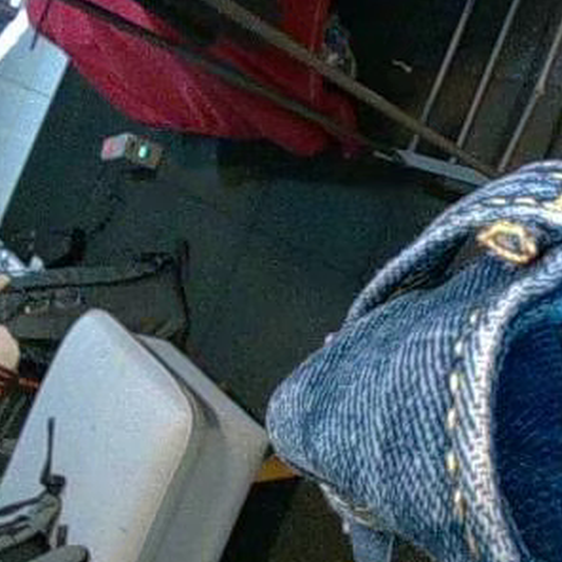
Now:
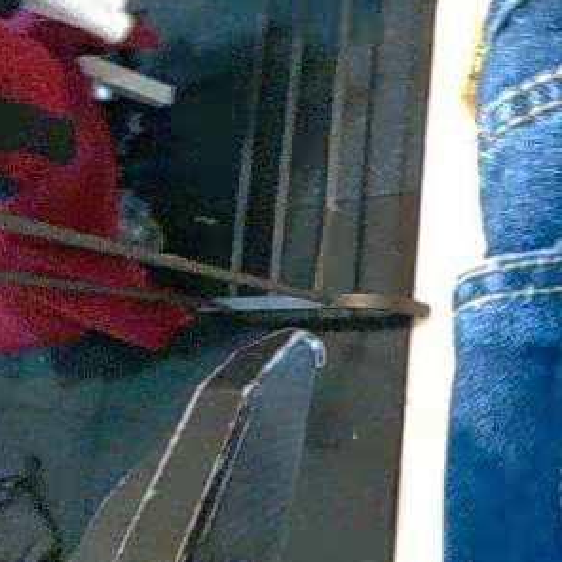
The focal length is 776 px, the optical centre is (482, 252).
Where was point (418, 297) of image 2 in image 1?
out of view
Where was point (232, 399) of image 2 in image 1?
on the gripper
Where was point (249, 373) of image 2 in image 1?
on the gripper
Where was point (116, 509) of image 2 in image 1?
on the gripper
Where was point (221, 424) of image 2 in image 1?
on the gripper
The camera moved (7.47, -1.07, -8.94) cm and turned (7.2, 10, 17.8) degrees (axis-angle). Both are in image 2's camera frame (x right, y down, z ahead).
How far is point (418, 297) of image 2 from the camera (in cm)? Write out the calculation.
Same point in image 1: out of view, so can't triangulate
Estimated depth ≈ 123.7 cm
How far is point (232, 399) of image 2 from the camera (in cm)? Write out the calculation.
Same point in image 1: it moves with the camera, so can't triangulate
Estimated depth ≈ 8.3 cm
